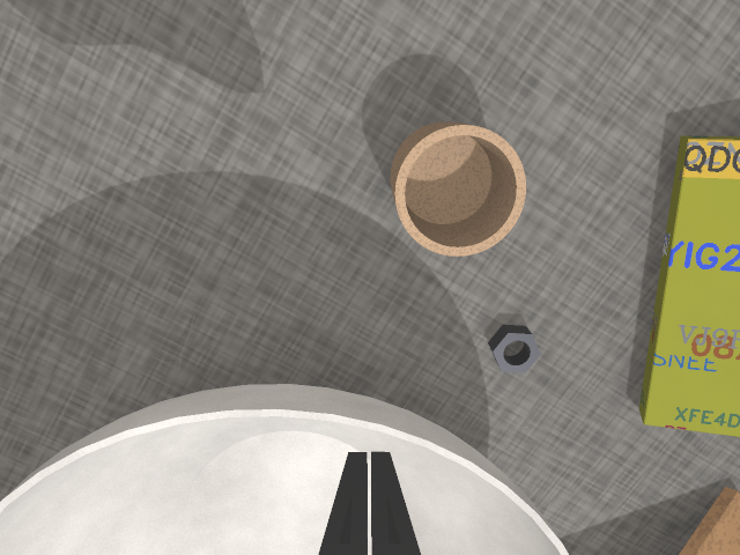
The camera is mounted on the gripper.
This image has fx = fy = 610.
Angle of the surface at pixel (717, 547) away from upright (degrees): 63
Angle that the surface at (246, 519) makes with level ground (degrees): 0
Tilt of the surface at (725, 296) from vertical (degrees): 72
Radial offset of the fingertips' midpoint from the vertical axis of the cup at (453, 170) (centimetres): 5.9
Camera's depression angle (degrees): 72
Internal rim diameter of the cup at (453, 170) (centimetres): 4.1
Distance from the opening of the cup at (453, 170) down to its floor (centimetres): 3.3
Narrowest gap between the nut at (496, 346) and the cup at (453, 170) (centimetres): 5.2
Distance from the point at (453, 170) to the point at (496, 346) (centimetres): 8.1
